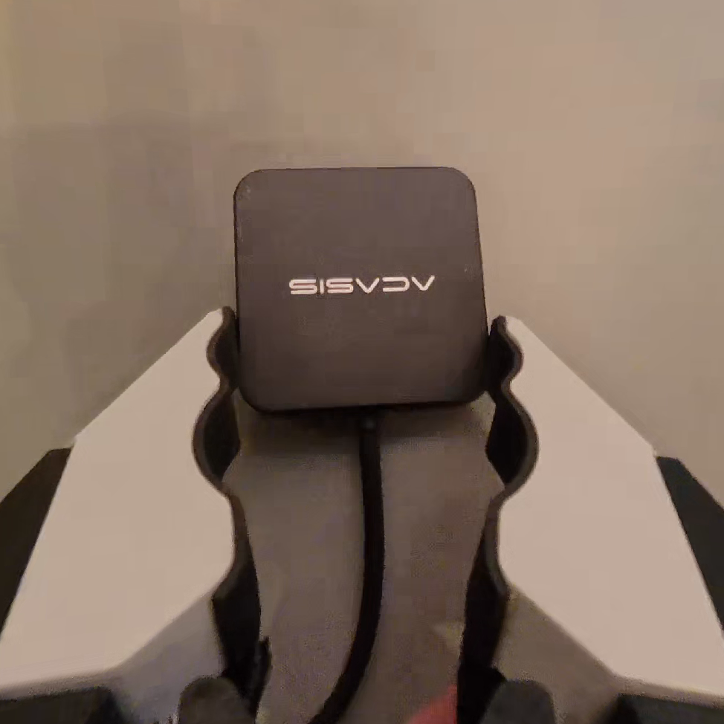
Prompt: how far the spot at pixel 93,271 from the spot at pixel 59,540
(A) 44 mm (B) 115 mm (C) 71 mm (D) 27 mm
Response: (B)

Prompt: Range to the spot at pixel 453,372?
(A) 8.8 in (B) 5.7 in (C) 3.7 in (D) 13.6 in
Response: (B)

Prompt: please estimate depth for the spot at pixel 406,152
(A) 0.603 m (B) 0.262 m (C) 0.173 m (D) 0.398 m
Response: (C)

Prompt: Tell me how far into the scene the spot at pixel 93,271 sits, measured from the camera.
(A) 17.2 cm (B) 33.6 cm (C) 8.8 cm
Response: (A)

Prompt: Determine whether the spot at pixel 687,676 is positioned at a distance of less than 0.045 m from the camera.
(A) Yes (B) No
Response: (B)

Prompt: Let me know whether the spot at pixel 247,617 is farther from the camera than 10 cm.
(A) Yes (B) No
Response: (B)

